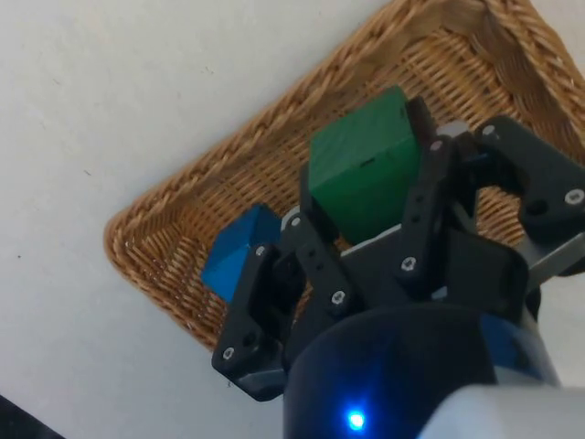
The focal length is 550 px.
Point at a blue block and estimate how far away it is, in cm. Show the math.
Pixel: (257, 228)
Edges: (208, 287), (270, 209)
Apparent span = sqrt((270 - 208)^2 + (287 - 209)^2) = 100 px
Physical span: about 6.9 cm
Distance from the camera = focal length * physical span / apparent span = 550 * 6.9 / 100 = 38.0 cm
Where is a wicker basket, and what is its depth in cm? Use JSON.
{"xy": [482, 59], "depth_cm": 32.6}
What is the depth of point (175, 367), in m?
0.54
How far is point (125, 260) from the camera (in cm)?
37.6
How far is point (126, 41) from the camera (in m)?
0.35
